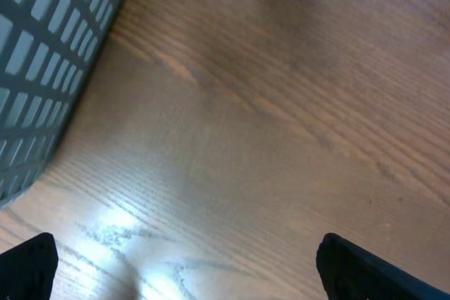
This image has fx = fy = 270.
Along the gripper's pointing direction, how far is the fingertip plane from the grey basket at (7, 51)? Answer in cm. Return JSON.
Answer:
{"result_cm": 9}
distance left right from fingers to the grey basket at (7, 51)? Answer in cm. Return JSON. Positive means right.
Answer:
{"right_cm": -10}
